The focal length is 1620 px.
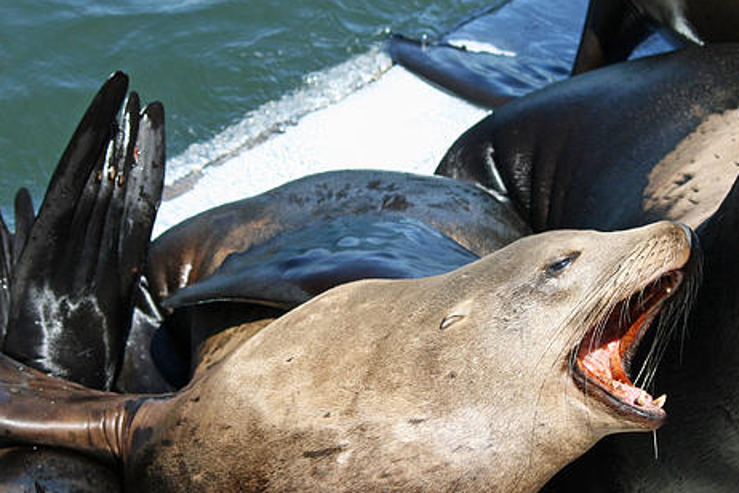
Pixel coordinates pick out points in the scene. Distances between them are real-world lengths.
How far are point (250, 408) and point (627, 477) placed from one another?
76 cm

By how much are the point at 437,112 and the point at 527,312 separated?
255 centimetres

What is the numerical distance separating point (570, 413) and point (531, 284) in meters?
0.27

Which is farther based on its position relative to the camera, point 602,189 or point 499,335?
point 602,189

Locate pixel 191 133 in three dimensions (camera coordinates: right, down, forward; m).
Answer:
(-0.71, -0.45, 6.53)

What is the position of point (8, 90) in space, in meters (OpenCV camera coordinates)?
(-1.49, -0.64, 6.86)

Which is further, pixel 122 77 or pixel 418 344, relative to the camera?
pixel 122 77

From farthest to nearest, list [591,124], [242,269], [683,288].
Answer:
[591,124] → [242,269] → [683,288]

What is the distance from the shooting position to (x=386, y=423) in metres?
3.04

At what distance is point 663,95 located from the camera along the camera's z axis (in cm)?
435

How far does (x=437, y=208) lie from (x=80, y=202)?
922mm

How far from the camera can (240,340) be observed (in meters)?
3.57

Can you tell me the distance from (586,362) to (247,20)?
15.0 feet

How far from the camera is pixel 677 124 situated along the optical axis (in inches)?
164

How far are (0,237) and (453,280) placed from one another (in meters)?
1.40

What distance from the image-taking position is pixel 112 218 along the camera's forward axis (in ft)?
13.0

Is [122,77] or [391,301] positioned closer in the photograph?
[391,301]

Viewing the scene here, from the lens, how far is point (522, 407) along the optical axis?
296cm

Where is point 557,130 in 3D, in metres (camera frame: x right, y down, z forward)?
(0.53, -0.33, 4.57)

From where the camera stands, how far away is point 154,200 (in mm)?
4017

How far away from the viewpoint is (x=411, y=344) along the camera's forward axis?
3.11 meters

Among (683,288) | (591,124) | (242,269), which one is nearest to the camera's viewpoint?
(683,288)

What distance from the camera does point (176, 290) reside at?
13.9 ft
